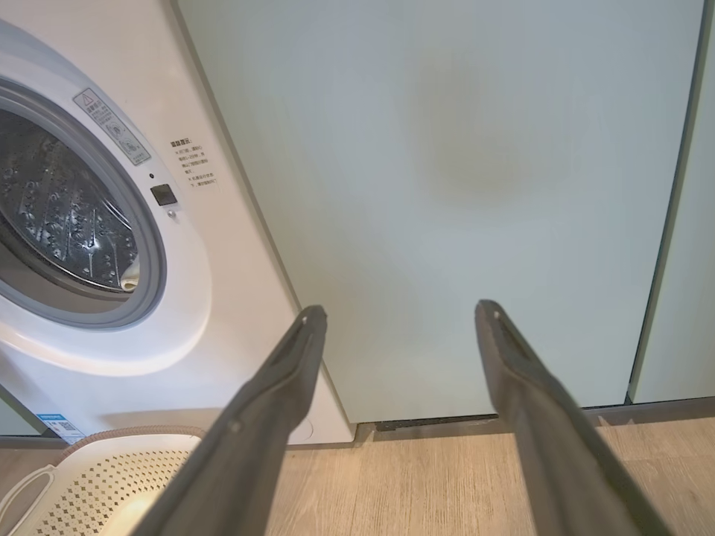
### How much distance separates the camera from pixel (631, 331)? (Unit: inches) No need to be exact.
16

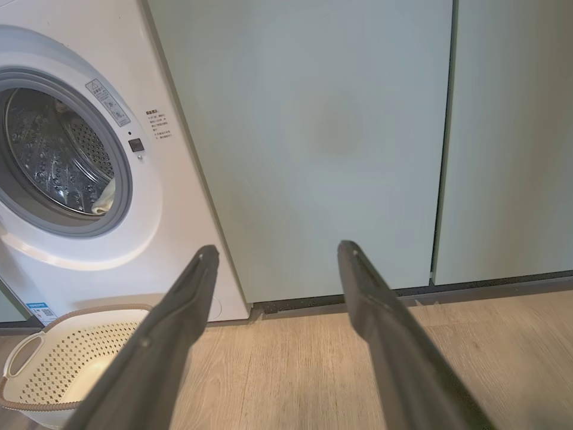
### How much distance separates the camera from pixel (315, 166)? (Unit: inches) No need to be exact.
20

